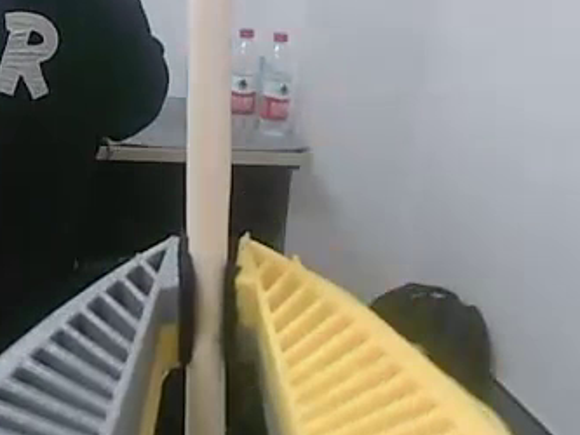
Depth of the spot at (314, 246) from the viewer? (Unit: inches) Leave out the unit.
62.3
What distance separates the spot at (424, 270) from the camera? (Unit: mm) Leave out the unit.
1273
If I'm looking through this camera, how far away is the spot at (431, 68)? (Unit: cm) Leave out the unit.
121.5
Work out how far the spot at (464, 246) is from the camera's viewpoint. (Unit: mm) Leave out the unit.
1168
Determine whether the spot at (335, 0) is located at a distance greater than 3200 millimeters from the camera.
no
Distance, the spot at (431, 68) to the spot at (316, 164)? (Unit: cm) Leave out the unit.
39.5
